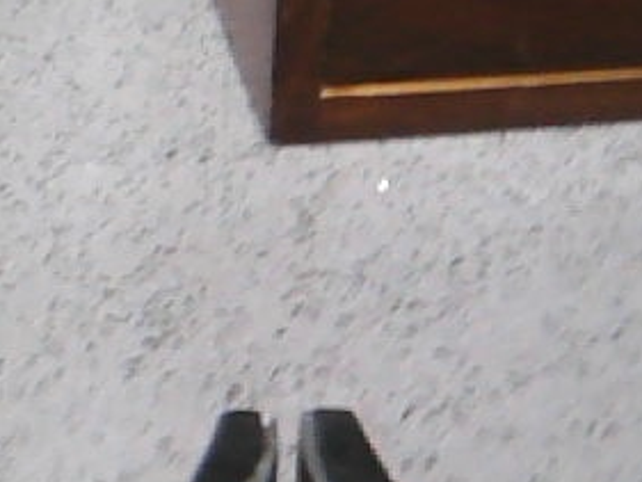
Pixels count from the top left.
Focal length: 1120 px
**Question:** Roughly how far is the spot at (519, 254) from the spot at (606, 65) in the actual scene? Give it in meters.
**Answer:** 0.062 m

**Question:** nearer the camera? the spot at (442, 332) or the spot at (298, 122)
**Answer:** Should be the spot at (442, 332).

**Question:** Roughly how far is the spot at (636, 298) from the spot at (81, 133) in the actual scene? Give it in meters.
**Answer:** Estimated: 0.120 m.

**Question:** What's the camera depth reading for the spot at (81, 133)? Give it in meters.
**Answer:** It's 0.244 m away.

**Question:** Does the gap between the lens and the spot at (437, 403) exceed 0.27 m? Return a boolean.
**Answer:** false

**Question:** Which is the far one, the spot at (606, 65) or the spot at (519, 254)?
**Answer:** The farther one is the spot at (606, 65).

